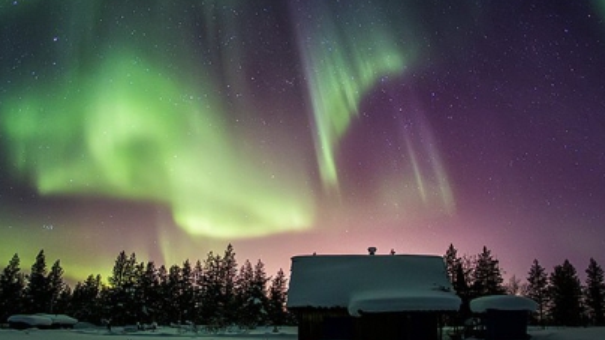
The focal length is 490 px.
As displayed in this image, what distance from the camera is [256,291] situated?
6320 cm

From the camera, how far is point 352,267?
3535 cm

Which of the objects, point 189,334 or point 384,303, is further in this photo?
point 189,334

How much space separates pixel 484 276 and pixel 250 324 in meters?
29.9

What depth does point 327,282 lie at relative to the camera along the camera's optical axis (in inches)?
1327

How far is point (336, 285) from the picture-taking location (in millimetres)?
33359

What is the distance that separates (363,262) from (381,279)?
1.90 meters

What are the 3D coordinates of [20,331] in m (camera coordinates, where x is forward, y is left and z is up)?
(48.09, 28.39, -16.32)

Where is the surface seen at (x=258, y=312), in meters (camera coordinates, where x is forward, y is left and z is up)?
(60.61, 5.64, -17.29)

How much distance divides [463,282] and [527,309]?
3039 centimetres

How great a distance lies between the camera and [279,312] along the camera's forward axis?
76322 mm

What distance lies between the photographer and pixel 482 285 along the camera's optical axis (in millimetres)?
62701

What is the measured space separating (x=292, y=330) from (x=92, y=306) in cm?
3298

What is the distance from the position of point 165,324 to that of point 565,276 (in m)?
55.2

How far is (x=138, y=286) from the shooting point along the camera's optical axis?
6753cm

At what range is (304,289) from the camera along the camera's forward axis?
33.1m

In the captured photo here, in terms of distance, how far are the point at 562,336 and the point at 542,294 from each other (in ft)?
155

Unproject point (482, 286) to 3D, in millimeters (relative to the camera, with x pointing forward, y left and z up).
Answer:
(62152, -21269, -13971)

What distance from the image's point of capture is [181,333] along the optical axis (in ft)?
162

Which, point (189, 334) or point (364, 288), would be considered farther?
point (189, 334)
